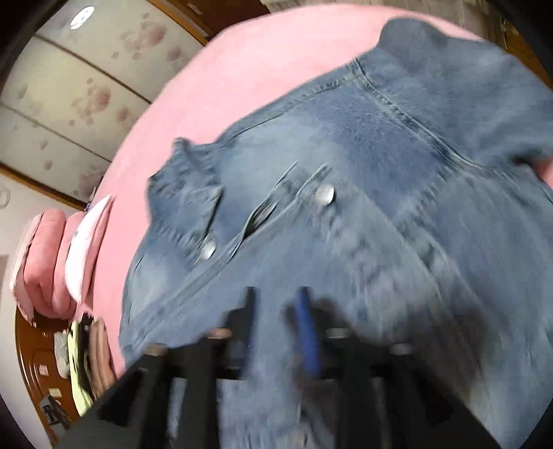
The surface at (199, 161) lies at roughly twenty-five centimetres from the camera.
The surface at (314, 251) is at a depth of fifteen centimetres.
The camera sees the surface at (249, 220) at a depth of nineteen centimetres.
